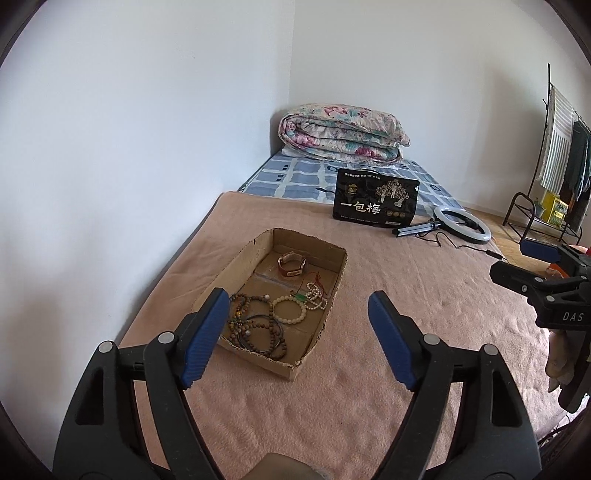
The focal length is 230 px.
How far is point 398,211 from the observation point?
595 millimetres

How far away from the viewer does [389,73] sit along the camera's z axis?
1.279 metres

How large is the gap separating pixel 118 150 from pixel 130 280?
0.228 meters

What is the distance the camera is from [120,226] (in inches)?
11.68

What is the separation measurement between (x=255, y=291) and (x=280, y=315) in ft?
0.229

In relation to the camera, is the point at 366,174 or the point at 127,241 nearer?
the point at 127,241

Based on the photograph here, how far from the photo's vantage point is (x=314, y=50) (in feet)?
4.139

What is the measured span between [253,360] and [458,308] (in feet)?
1.366

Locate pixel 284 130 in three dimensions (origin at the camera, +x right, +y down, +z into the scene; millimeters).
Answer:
(-66, -552, 1149)

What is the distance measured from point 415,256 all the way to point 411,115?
1.437m

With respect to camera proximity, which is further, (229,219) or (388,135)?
(388,135)

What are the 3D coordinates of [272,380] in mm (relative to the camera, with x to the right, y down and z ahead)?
(-34, 204, 267)

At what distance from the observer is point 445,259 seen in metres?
0.518

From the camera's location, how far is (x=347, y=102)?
1453 mm

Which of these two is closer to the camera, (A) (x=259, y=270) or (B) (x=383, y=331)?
(B) (x=383, y=331)

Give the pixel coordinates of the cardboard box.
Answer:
(334, 266)

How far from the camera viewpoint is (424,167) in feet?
5.282

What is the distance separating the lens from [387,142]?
113.7cm
